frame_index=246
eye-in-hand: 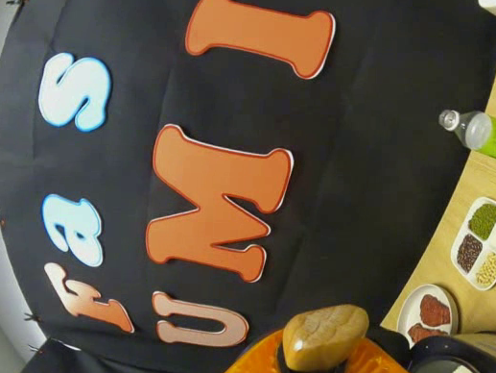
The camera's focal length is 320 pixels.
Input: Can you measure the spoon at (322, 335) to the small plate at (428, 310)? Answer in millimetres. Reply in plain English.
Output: 650 mm or so.
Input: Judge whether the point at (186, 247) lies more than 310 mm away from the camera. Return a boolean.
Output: True
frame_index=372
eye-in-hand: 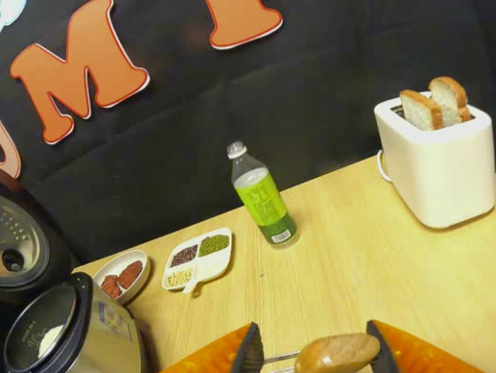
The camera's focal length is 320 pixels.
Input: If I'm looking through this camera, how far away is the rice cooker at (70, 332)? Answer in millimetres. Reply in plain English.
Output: It's about 283 mm away.
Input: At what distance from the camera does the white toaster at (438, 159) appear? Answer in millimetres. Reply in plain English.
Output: 319 mm from the camera.
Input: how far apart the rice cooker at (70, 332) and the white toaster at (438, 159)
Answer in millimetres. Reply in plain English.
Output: Around 507 mm, point to point.
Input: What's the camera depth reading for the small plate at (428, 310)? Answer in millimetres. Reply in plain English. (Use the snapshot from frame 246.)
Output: 558 mm.
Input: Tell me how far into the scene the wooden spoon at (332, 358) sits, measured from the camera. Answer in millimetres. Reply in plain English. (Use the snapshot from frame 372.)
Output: 102 mm from the camera.
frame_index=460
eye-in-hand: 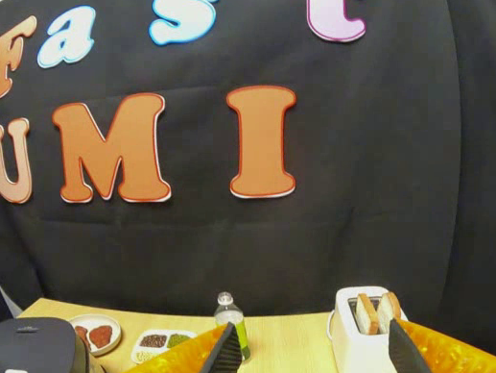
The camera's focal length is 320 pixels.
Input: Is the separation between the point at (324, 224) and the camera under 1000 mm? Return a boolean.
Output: True
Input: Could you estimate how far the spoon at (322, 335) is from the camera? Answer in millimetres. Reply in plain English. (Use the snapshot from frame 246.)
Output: Roughly 98 mm from the viewpoint.
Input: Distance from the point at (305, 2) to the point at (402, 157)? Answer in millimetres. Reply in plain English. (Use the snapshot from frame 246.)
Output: It comes to 450 mm.
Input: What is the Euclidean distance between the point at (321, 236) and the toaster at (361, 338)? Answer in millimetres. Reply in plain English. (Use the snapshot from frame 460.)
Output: 409 mm or so.
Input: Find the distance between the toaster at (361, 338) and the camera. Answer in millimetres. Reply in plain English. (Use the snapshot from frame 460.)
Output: It's roughly 433 mm from the lens.
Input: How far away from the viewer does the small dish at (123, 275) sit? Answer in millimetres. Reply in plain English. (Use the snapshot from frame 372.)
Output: Roughly 697 mm.
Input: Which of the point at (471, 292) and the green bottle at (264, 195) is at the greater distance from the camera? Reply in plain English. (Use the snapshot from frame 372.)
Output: The green bottle at (264, 195), by depth.
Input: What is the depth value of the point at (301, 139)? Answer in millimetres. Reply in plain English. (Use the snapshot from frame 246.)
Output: Estimated at 644 mm.
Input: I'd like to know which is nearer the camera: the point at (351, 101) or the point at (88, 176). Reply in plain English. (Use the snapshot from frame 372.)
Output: The point at (351, 101).
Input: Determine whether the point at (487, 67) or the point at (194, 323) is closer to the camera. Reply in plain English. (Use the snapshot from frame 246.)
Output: That would be the point at (487, 67).
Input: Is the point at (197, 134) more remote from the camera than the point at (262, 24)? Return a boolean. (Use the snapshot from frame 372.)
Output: True
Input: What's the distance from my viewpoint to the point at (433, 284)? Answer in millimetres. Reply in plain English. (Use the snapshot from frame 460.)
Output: Close to 813 mm.
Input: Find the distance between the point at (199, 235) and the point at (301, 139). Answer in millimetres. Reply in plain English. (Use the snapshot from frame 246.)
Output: About 359 mm, straight-line.
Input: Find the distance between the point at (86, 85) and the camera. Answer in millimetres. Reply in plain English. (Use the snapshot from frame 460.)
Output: Its depth is about 769 mm.
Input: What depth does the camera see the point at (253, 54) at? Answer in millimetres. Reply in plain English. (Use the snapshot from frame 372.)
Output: Maybe 631 mm.
